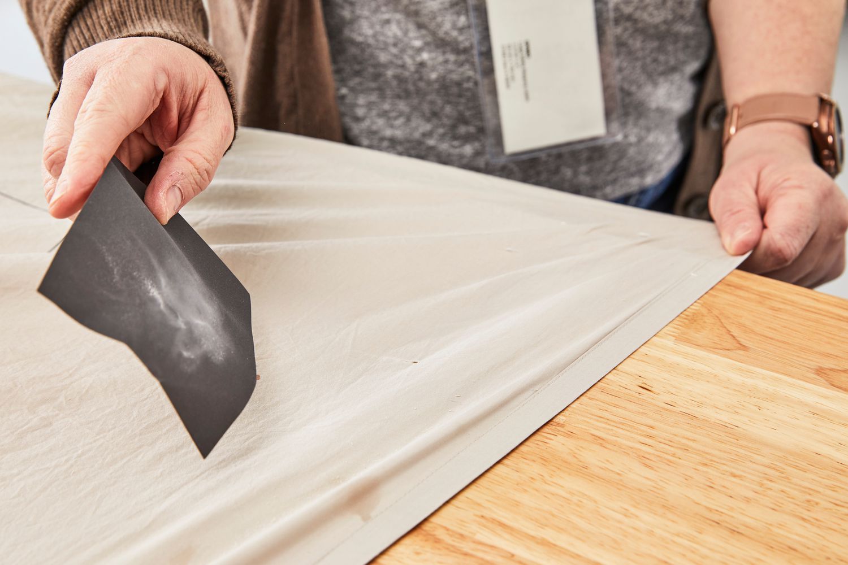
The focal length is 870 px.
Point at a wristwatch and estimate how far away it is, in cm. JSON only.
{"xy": [796, 113], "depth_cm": 53.4}
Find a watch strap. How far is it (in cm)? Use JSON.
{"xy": [773, 111], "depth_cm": 54.2}
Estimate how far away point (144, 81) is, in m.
0.362
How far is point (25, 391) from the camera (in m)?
0.342
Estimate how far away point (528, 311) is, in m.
0.386
